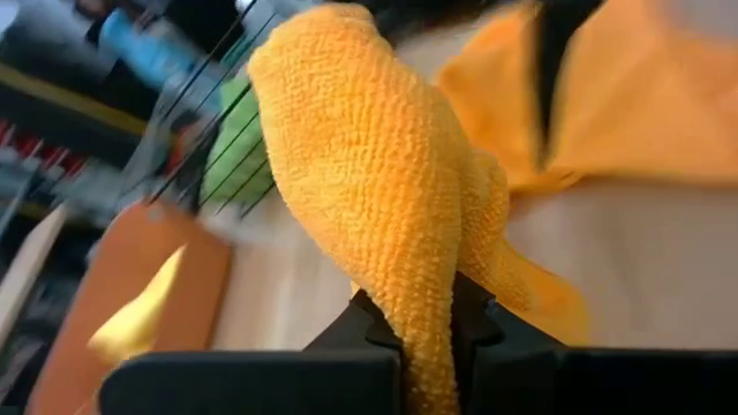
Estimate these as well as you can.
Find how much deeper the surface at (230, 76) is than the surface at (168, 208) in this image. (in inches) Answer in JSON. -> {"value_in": 5.6}
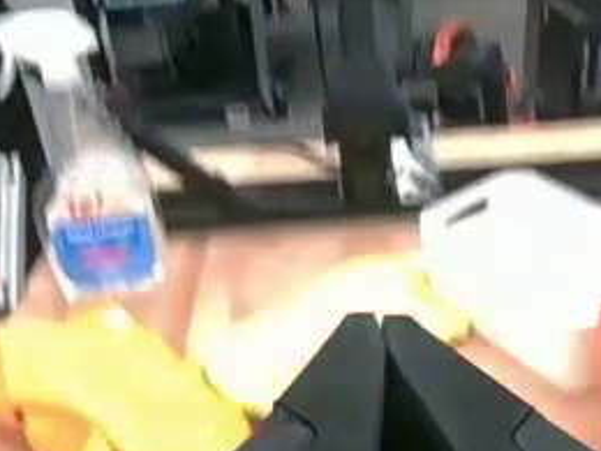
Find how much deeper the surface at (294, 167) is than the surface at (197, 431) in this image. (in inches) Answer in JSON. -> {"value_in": 12.1}
